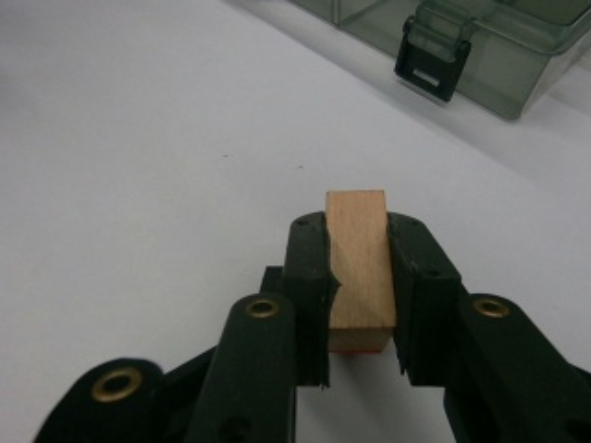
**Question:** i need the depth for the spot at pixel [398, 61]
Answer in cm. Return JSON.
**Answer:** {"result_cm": 16.2}

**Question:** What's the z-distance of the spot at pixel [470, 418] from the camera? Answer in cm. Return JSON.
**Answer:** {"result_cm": 6.3}

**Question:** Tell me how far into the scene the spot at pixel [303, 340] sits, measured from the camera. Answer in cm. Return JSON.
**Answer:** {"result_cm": 7.2}

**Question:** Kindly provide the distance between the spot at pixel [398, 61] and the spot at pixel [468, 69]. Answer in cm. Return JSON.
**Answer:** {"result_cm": 2.8}

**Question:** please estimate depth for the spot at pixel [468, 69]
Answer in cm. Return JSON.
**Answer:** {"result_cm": 15.0}

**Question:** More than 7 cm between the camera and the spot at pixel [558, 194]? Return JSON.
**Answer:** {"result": true}

